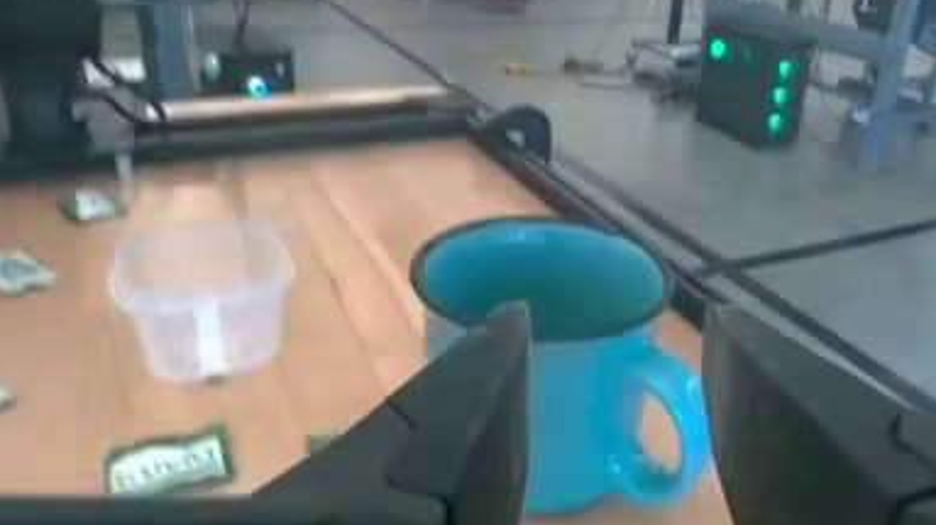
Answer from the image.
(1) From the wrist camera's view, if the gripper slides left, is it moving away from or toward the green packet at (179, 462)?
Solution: Toward
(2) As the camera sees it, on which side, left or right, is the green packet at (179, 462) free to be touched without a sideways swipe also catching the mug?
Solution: Left
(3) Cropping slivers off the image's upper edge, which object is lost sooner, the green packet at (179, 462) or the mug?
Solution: The mug
